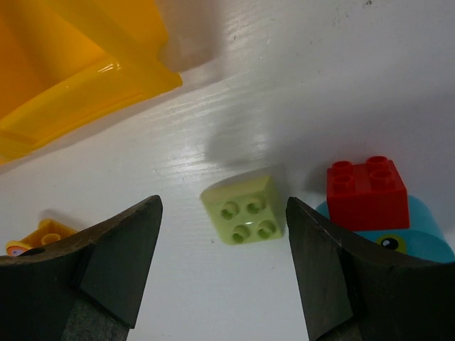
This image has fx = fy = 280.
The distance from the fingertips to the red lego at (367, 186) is 7 centimetres.
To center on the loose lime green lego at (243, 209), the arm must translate right.
